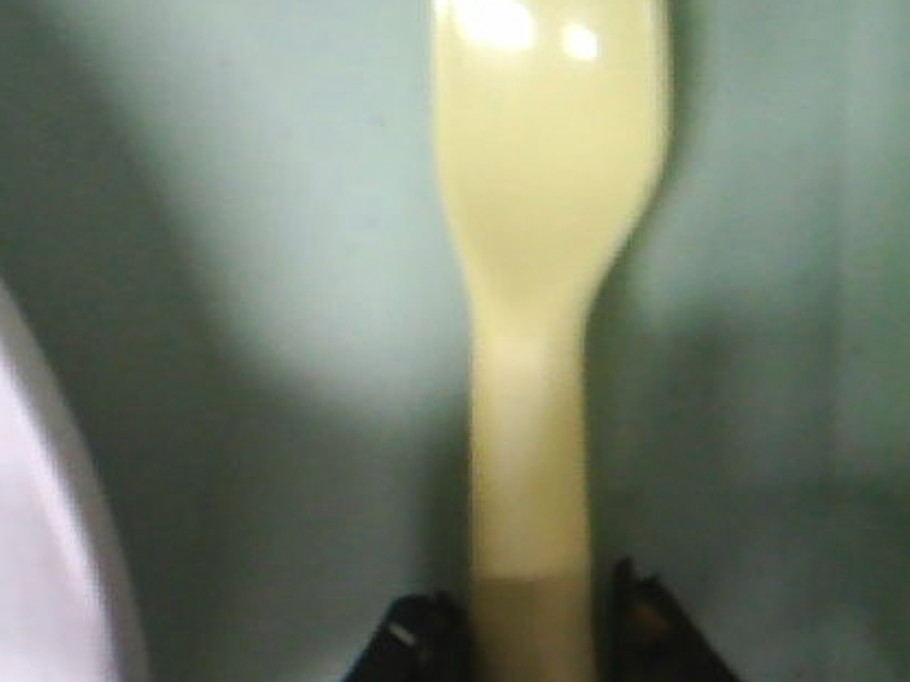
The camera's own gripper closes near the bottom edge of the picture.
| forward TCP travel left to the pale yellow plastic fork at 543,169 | 0.3in |
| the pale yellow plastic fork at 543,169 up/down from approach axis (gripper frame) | 2.1in up |
